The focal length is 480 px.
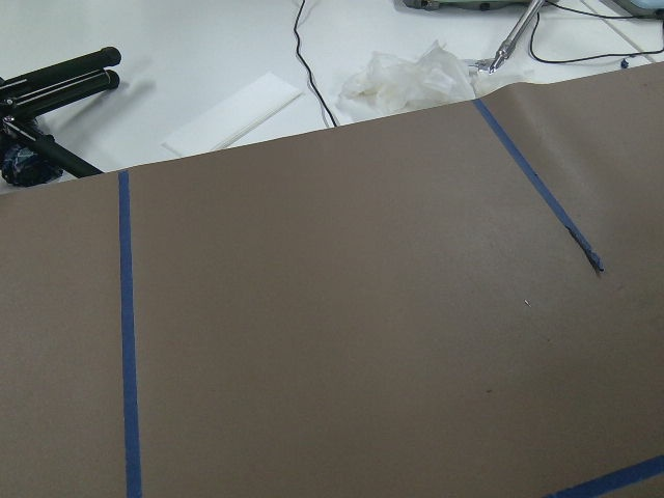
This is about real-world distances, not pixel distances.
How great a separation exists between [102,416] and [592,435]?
0.355 metres

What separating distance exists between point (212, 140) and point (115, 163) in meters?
0.135

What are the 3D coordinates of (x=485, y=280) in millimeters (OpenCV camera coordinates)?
(132, 25, 418)

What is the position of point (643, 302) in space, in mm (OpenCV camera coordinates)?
(260, 42, 402)

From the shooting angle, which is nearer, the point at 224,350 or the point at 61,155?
the point at 224,350

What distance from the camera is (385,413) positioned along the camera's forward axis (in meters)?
0.353

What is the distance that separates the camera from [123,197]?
0.480m

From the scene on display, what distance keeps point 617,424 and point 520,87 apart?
1.264ft

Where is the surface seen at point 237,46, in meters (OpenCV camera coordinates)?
(-0.163, -0.350, 0.821)

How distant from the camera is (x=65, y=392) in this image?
367 millimetres

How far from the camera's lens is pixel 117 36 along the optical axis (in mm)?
847

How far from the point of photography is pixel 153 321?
1.314ft

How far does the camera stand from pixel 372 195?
1.565 ft

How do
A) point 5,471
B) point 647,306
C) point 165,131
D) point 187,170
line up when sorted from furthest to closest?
point 165,131 > point 187,170 > point 647,306 > point 5,471

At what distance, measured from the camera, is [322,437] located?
13.54 inches

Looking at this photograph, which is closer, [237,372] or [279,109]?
[237,372]

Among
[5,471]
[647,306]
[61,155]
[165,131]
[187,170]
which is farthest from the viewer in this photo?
[165,131]

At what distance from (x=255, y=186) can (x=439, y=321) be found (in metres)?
0.225

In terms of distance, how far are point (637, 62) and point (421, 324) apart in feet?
2.245

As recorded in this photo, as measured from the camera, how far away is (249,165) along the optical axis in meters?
0.504

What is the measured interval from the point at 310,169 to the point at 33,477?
1.139 feet

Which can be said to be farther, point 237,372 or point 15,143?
point 15,143

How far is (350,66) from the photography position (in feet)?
2.562
